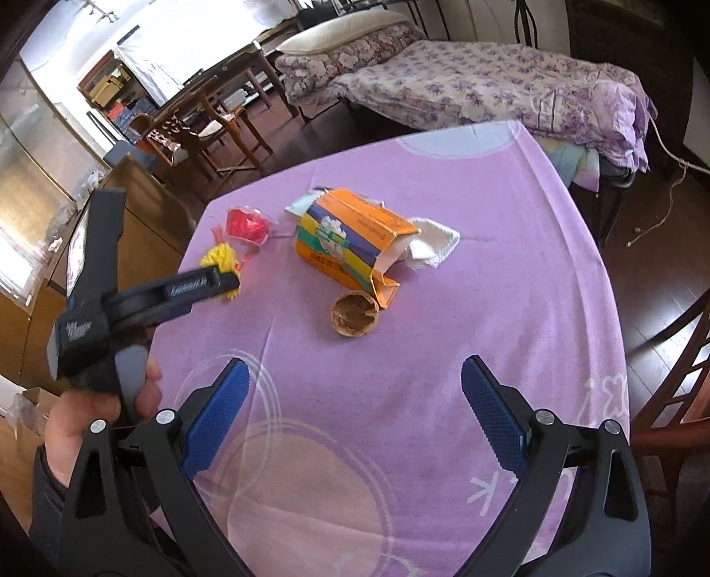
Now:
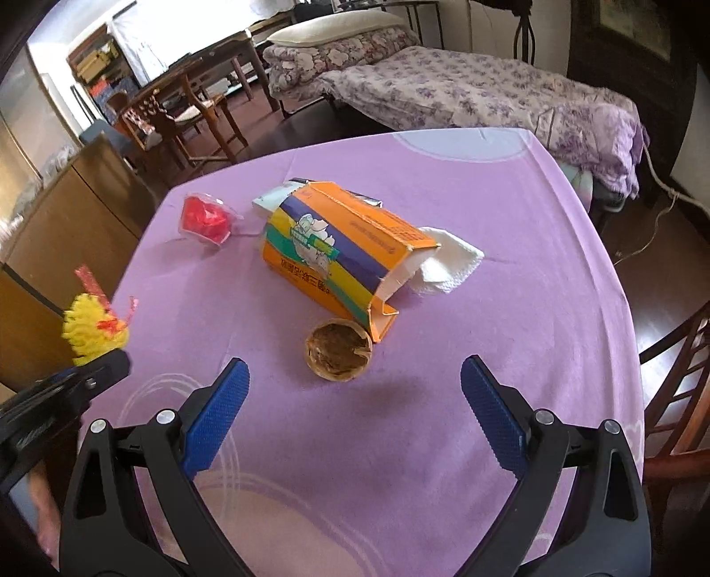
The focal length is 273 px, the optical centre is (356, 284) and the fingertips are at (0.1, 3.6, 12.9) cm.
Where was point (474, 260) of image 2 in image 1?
[451, 240]
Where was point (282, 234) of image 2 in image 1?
[310, 233]
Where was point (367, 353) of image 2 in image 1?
[374, 314]
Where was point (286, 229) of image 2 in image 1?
[312, 229]
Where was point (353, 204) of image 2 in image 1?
[360, 206]
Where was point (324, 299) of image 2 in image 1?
[343, 278]
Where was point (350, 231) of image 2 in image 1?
[356, 226]
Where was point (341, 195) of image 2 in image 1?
[351, 199]
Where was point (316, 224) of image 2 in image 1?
[333, 223]
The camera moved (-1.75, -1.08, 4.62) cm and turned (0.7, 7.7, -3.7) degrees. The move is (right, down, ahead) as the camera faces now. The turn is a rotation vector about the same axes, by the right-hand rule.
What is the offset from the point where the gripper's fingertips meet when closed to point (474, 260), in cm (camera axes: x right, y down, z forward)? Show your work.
In image 1: (451, 240)
Lens distortion: small
With the camera's turn undone = (451, 240) rotated by (-0.7, -7.7, 3.7) degrees = (414, 250)
Parallax in x = 414 - 474 = -60 px
Pixels from centre = 414 - 356 = 58 px
Depth = (focal length * move right - pixels from centre * move ahead) / parallax = (273 * (-1.75) - 58 * 4.62) / (-60) = (-477.75 - 267.96) / (-60) = -745.71 / (-60) = 12.4 cm
Right of the camera ≈ 5.7 cm
Down from the camera ≈ -1.1 cm
Offset = (right, down, depth) - fingertips = (5.7, -1.1, 12.4) - (0.1, 3.6, 12.9) = (5.6, -4.7, -0.5) cm
Between the fingers? no
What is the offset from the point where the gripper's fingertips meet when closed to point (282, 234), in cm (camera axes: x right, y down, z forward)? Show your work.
In image 1: (310, 233)
Lens distortion: small
With the camera's turn undone = (310, 233) rotated by (-0.7, -7.7, 3.7) degrees = (275, 231)
Parallax in x = 275 - 282 = -7 px, too small to triangulate
Estimated depth ≈ 15.8 cm
Right of the camera ≈ -4.4 cm
Down from the camera ≈ -3.0 cm
Offset = (right, down, depth) - fingertips = (-4.4, -3.0, 15.8) - (0.1, 3.6, 12.9) = (-4.5, -6.6, 2.9) cm
Between the fingers? no
